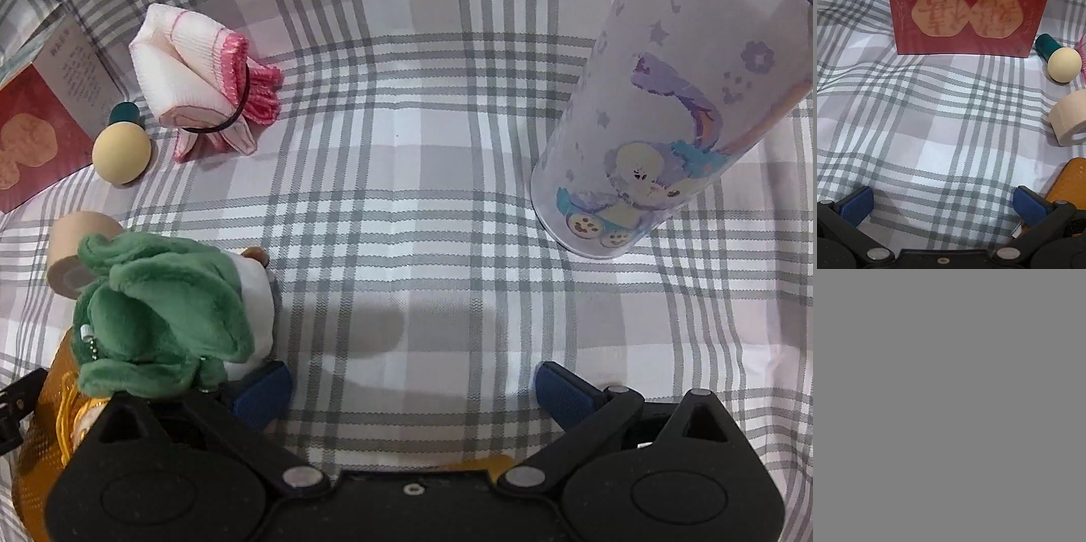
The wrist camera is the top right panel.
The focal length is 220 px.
<question>The orange case at (1081, 184) — depth in inches?</question>
<answer>Roughly 5.2 inches</answer>
<question>At what distance from the camera does the red box at (966, 12) appear in inches?</question>
<answer>Roughly 6.6 inches</answer>
<question>How much distance separates the camera from the spot at (913, 247) in inches?</question>
<answer>Roughly 5.0 inches</answer>
<question>What's the distance to the green stem at (1047, 46) from the camera position in inches?</question>
<answer>Roughly 7.9 inches</answer>
<question>Range to the beige tape roll at (1078, 117) in inches?</question>
<answer>Roughly 5.5 inches</answer>
